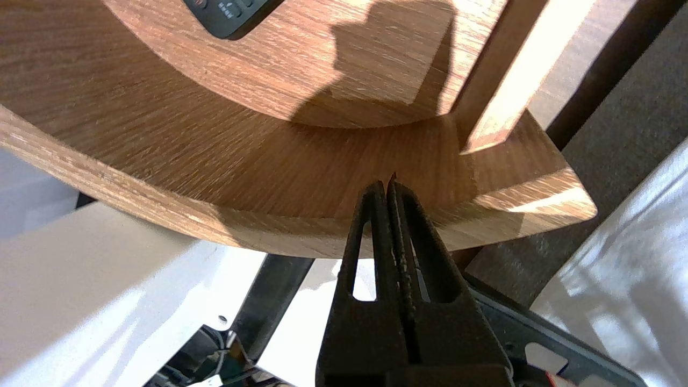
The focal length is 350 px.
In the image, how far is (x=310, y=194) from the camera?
156 millimetres

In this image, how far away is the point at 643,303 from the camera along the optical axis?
294mm

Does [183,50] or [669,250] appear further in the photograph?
[669,250]

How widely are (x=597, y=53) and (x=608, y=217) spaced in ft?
1.047

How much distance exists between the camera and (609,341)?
12.32 inches

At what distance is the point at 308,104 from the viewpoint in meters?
0.209

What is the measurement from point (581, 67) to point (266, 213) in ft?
2.045

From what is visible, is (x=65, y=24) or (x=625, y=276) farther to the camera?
(x=625, y=276)

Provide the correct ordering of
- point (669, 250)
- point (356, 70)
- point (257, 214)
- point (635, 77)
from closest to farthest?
1. point (257, 214)
2. point (356, 70)
3. point (669, 250)
4. point (635, 77)

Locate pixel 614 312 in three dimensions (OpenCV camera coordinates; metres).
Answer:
(0.253, 0.113, 0.320)

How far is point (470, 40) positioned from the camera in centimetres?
17.4

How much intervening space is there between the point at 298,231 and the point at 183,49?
143mm

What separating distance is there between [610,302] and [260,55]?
38.1 cm

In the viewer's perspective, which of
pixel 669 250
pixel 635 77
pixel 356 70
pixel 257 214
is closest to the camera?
pixel 257 214

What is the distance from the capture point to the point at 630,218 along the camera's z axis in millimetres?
335

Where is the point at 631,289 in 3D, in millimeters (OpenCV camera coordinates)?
(260, 88, 309)

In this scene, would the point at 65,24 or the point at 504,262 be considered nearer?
the point at 65,24

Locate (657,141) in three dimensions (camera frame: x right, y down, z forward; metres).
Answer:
(0.328, -0.055, 0.358)

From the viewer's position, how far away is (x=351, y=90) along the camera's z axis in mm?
201

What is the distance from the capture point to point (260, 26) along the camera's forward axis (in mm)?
195

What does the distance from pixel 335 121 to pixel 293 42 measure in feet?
0.166

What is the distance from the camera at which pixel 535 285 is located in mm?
454
